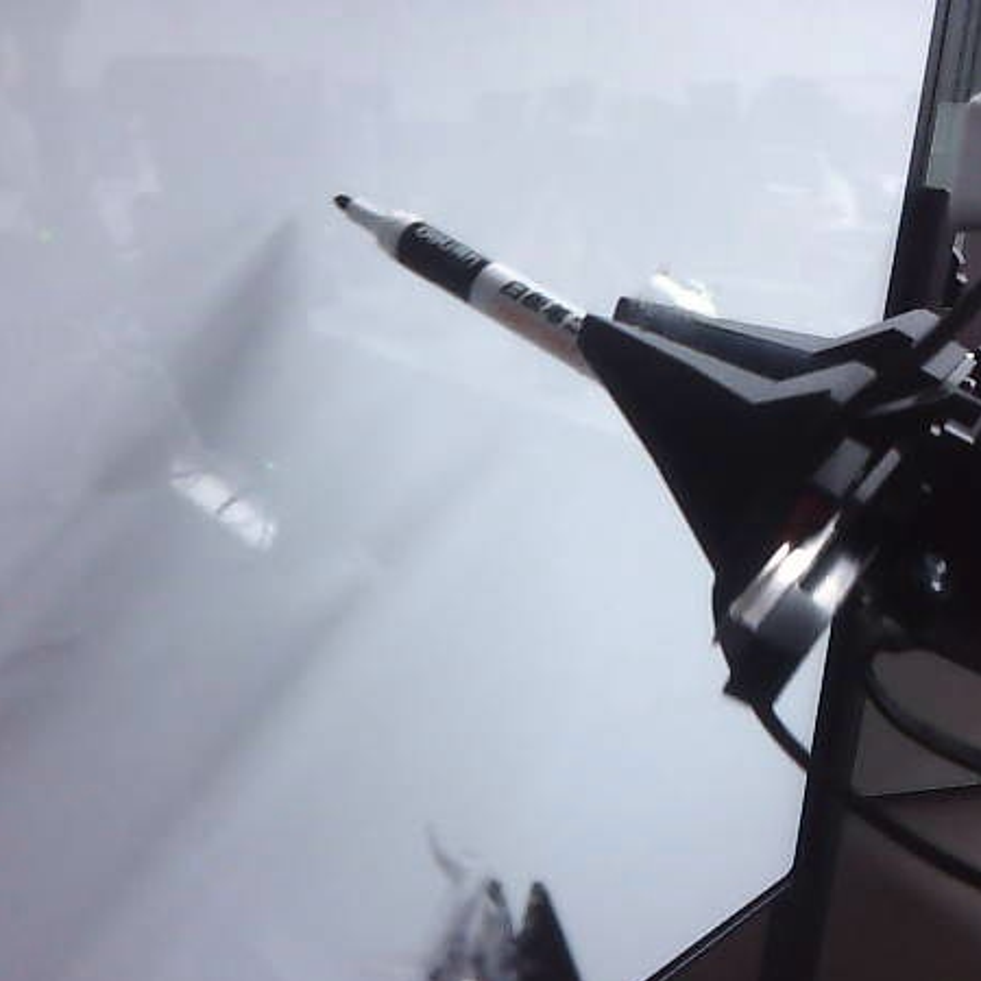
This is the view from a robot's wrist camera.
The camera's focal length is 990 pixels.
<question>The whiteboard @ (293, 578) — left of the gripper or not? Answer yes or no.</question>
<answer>Yes</answer>
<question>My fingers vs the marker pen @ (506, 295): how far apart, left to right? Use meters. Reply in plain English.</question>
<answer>The lateral offset of the marker pen @ (506, 295) from the gripper fingertips is 0.020 m to the left.</answer>
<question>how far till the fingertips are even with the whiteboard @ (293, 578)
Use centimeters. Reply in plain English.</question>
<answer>The whiteboard @ (293, 578) lies ahead of the gripper tips, along the gripper axis, by 23.3 cm.</answer>
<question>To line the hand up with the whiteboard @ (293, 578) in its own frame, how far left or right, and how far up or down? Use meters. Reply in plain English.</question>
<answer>To line the gripper up with the whiteboard @ (293, 578) in its own frame, it should move 0.104 m to the left and 0.108 m down.</answer>
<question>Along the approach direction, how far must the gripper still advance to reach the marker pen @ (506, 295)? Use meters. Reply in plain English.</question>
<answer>Along the tool axis, the marker pen @ (506, 295) sits beyond the tool tip by 0.203 m.</answer>
